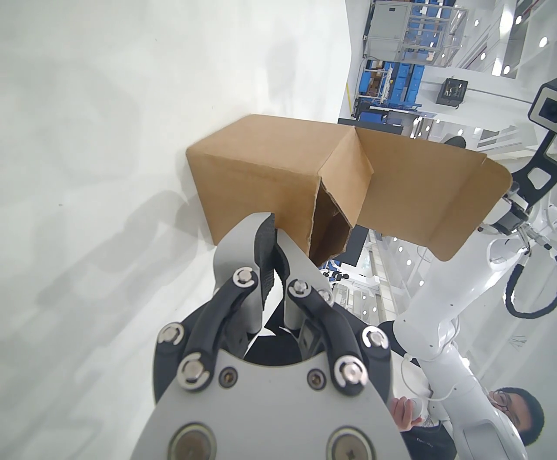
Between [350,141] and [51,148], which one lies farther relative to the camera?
[350,141]

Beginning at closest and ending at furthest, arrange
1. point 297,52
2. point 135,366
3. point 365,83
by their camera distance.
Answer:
1. point 135,366
2. point 297,52
3. point 365,83

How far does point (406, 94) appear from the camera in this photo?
589.6 cm

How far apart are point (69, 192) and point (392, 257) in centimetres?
747.0

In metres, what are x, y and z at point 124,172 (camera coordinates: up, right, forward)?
(0.027, -0.067, 0.091)

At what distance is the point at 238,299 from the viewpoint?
0.080m

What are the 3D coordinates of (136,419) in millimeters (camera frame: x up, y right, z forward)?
(-133, -97, 137)

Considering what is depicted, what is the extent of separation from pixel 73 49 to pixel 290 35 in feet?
0.677

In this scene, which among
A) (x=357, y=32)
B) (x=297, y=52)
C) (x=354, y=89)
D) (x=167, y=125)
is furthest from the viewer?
(x=354, y=89)

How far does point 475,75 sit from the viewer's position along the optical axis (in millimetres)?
4969

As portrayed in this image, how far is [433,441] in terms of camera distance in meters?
0.619

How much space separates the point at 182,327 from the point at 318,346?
0.049 meters

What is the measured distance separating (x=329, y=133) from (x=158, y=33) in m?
0.105

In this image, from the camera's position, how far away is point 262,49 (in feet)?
0.529

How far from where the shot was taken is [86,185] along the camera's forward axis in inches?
3.10

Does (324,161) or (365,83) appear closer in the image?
(324,161)

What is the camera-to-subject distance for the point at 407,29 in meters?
4.284

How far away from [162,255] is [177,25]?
12.0 centimetres

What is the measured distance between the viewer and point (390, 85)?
19.383 feet

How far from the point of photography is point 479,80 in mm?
4986

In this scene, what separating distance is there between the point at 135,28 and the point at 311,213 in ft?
0.367

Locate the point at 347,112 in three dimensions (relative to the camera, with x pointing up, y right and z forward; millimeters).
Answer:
(3119, 1971, 5283)

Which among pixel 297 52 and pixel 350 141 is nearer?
pixel 350 141
